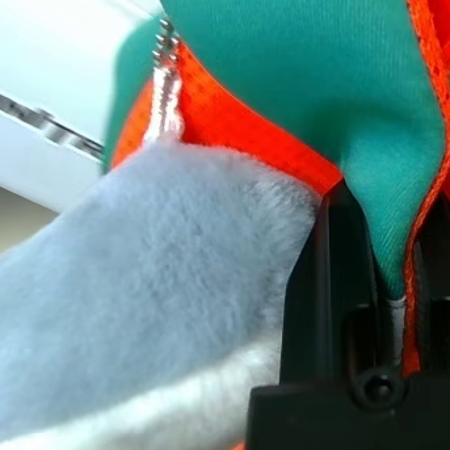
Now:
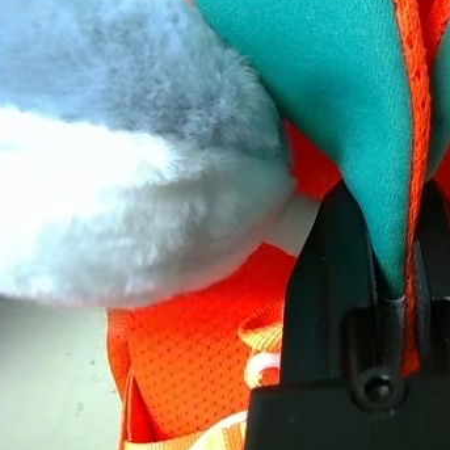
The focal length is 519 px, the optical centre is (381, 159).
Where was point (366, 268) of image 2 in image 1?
on the gripper
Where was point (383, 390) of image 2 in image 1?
on the gripper
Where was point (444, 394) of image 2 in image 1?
on the gripper
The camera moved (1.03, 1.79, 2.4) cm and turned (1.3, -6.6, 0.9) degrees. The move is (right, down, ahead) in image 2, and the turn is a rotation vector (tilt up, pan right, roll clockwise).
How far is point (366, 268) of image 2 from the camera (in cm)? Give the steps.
In image 1: it moves with the camera, so can't triangulate
Depth ≈ 9.2 cm
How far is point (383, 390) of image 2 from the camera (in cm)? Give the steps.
In image 1: it moves with the camera, so can't triangulate
Depth ≈ 6.7 cm
